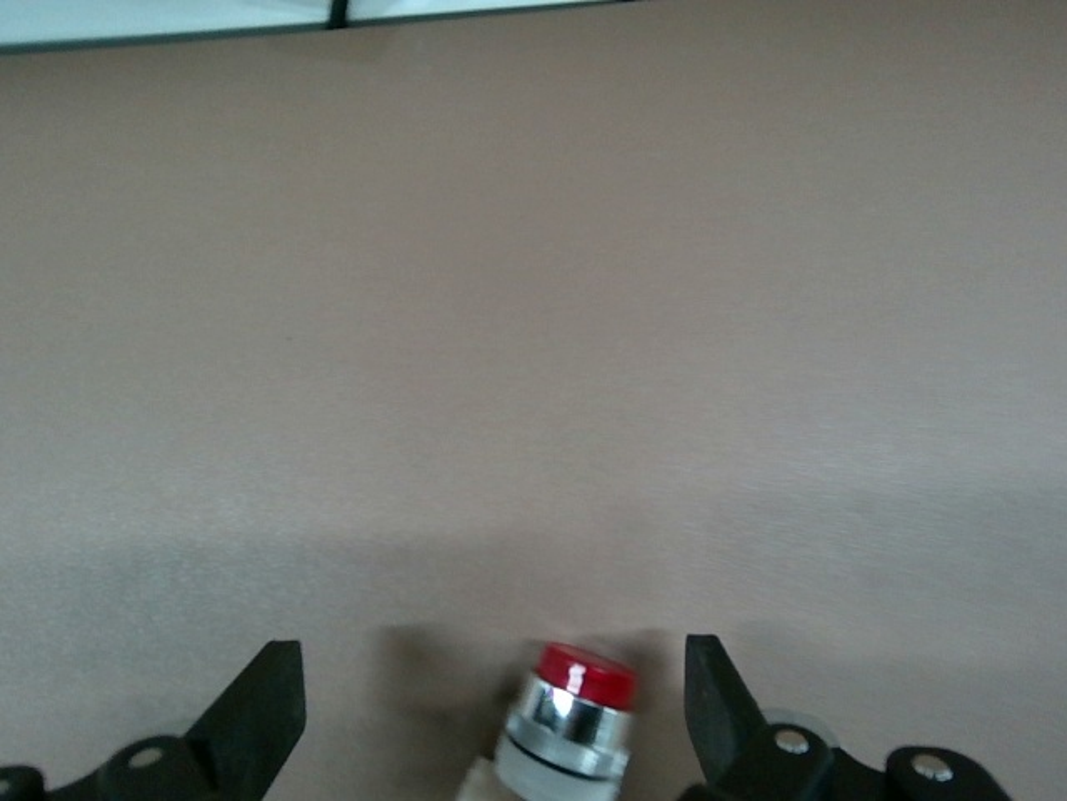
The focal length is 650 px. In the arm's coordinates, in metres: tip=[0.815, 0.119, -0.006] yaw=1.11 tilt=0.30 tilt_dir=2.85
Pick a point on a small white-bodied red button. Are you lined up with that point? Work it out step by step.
Small white-bodied red button: at (569, 725)
Where the gripper would land: (498, 651)
Error right in the image ≈ 0.018 m
Error up in the image ≈ -0.012 m
Image right, in the arm's axes = (cos(yaw), sin(yaw)) = (cos(1.11), sin(1.11)) = (0.445, 0.896)
Image up, in the arm's axes = (-sin(yaw), cos(yaw)) = (-0.896, 0.445)
Move = error right × image right + error up × image up = 0.018 × (0.445, 0.896) + (-0.012) × (-0.896, 0.445) = (0.019, 0.011) m
Goal = tip + move = (0.815, 0.119) + (0.019, 0.011) = (0.834, 0.130) m
Distance to move = √(0.019² + 0.011²) = 0.022 m
Lined up (within 0.02 m)? 0.022 ≥ 0.02, so no
